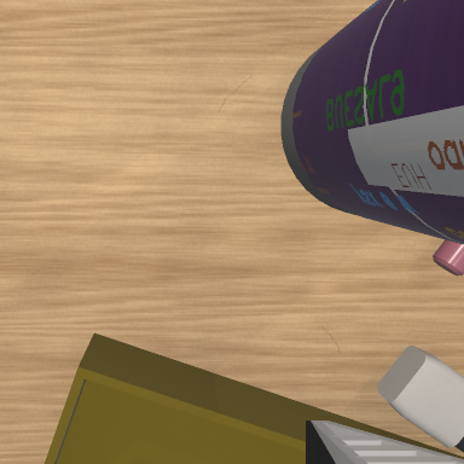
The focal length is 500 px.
[request] In the image from the wrist camera, what shift lines the gripper up on point (175, 216)?
[reply] right by 7 millimetres and up by 49 millimetres
[request] From where the fingers are now, what move reaches point (98, 23)? Give all three directions.
[reply] left by 15 millimetres, up by 102 millimetres and forward by 37 millimetres
[request] How far above or below the gripper's pointing line does point (435, 282) sit in the in-hand camera?
[reply] up by 29 millimetres
[request] Would lining up on the plug near (441, 402) mean heading right? Return a boolean.
[reply] true
[request] Guess how far the plug near (441, 402) is from the lens.
[reply] 143 millimetres
